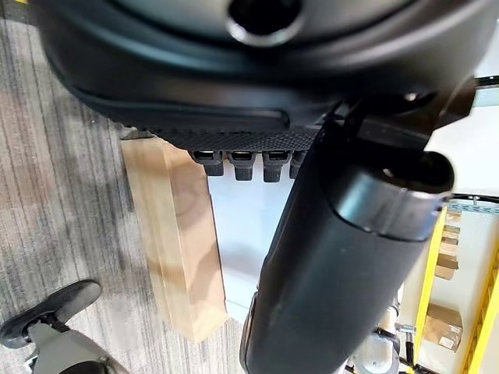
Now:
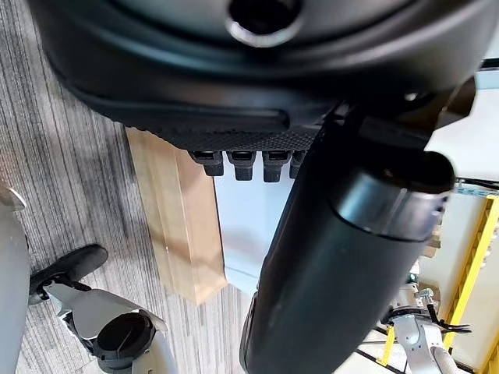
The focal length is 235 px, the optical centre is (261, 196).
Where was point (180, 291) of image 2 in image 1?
[178, 328]
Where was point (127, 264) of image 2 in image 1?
[123, 299]
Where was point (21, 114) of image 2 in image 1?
[15, 148]
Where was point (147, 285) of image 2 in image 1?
[144, 321]
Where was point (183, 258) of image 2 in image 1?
[180, 288]
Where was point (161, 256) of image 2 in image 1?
[159, 288]
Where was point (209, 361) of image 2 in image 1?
out of view
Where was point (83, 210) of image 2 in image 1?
[77, 243]
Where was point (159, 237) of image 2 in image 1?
[156, 268]
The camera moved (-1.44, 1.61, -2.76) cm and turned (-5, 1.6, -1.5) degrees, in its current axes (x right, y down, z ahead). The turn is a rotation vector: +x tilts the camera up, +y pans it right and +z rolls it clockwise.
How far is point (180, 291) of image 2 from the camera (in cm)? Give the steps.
In image 1: (178, 328)
Lens distortion: small
With the camera's turn undone = (178, 328) rotated by (5, -1.6, 1.5) degrees = (171, 301)
Shift in y = 301 - 291 = 10 px
Pixels from centre = 301 - 196 = 105 px
Depth = (focal length × move down - pixels from centre × move ahead) / shift = (235 × 1.61 - 105 × (-2.76)) / 10 = (378.35 - (-289.8)) / 10 = 668.15 / 10 = 66.8 cm
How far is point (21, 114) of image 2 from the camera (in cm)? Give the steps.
In image 1: (15, 148)
Lens distortion: small
With the camera's turn undone = (15, 148) rotated by (5, -1.6, 1.5) degrees = (-4, 117)
Shift in x = -4 - 21 = -25 px
Pixels from centre = -4 - 261 = -265 px
Depth = (focal length × move right - pixels from centre × move ahead) / shift = (235 × (-1.44) - (-265) × (-2.76)) / (-25) = (-338.4 - 731.4) / (-25) = -1069.8 / (-25) = 42.8 cm
